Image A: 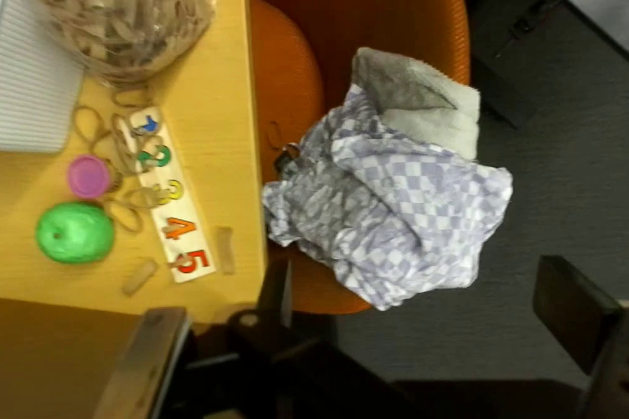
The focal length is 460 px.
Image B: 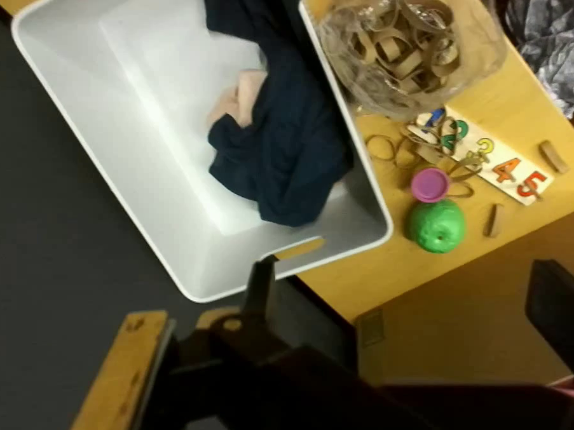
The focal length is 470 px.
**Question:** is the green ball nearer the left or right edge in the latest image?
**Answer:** Right

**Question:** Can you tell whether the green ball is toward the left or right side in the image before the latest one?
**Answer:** Left

